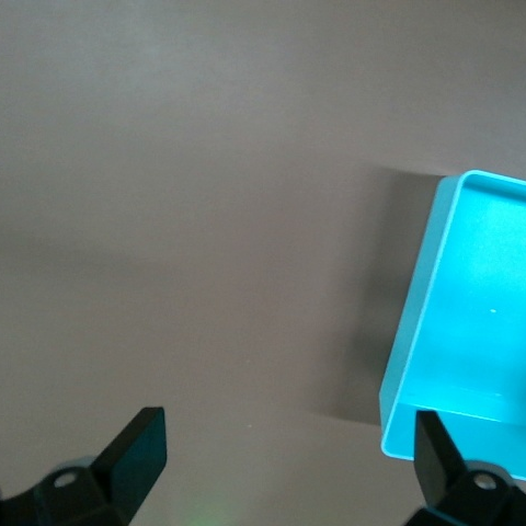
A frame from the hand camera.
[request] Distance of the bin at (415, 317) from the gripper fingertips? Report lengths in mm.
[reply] Looks like 310 mm.
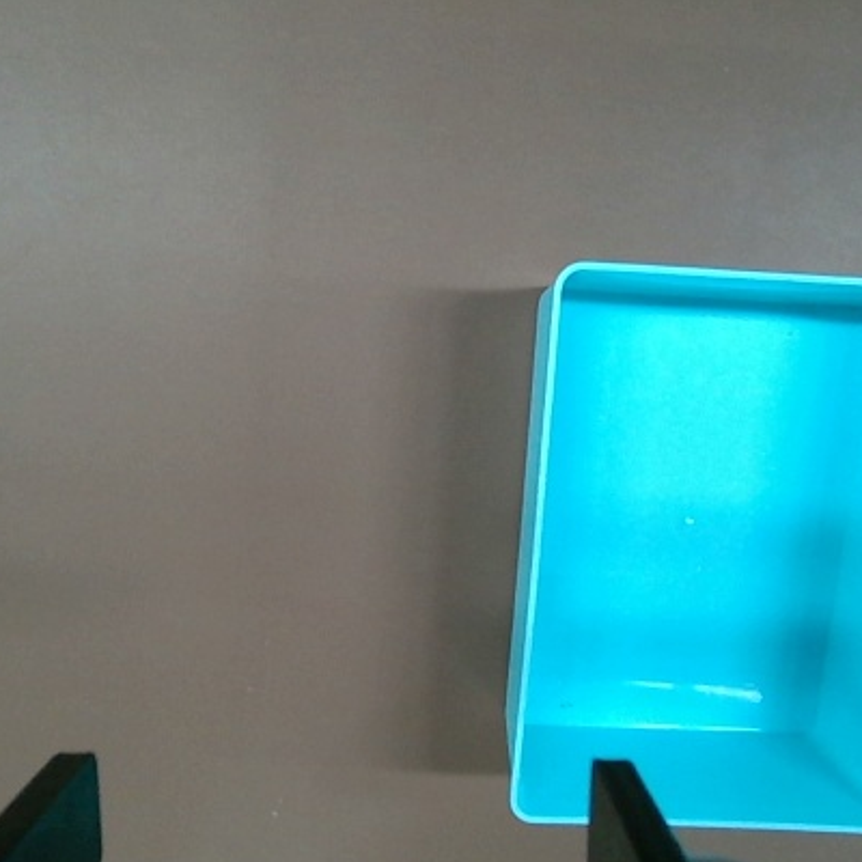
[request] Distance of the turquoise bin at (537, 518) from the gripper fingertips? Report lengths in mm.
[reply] Looks like 304 mm.
